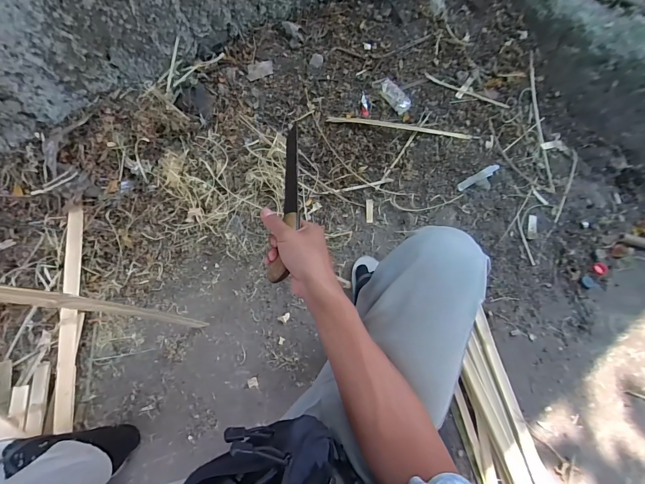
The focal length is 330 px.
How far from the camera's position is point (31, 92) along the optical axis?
0.785 metres

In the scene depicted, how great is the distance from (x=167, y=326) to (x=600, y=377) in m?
1.066

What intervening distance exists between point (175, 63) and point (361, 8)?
2.020 feet

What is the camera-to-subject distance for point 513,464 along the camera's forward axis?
0.669 meters

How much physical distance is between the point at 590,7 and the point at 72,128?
5.447 feet

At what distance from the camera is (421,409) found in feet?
1.184

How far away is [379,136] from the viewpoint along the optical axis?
3.279ft

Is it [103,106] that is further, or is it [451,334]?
[103,106]

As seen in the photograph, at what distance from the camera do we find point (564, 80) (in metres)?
1.127

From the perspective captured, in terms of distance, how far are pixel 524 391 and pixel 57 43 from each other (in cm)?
132.5

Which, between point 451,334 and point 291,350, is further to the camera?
point 291,350

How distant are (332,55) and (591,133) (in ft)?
2.934

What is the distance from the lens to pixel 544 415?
0.757 m

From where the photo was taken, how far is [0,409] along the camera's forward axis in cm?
71.3

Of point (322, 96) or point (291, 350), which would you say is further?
point (322, 96)

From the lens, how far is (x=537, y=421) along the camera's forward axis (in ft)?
2.468

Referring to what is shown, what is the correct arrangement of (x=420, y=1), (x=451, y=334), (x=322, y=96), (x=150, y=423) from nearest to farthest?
(x=451, y=334)
(x=150, y=423)
(x=322, y=96)
(x=420, y=1)

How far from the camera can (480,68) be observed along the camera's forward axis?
3.615 ft

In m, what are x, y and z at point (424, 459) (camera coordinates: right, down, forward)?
(0.105, 0.222, 0.335)

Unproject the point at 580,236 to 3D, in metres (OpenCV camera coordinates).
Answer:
(0.747, -0.015, 0.949)

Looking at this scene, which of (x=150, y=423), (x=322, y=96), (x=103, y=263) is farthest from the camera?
(x=322, y=96)

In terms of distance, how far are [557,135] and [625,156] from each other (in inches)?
8.33

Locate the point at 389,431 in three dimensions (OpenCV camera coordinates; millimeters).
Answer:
(69, 196, 341)
